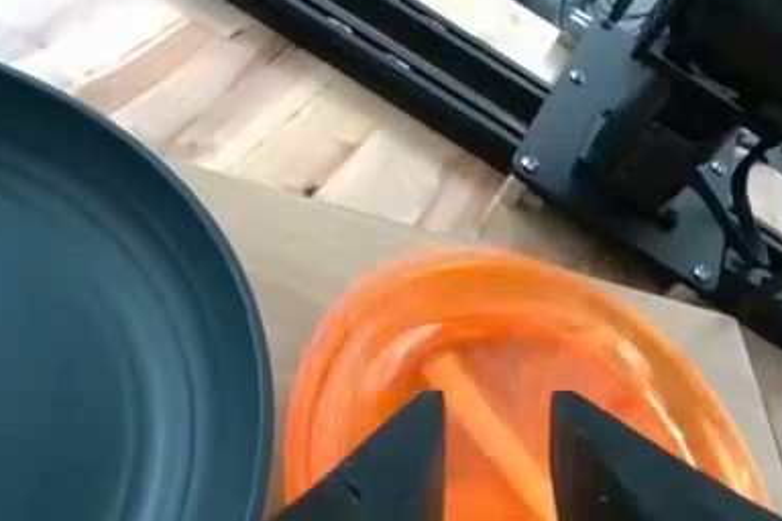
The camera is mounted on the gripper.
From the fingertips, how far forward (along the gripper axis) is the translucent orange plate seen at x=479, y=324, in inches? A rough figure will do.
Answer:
3
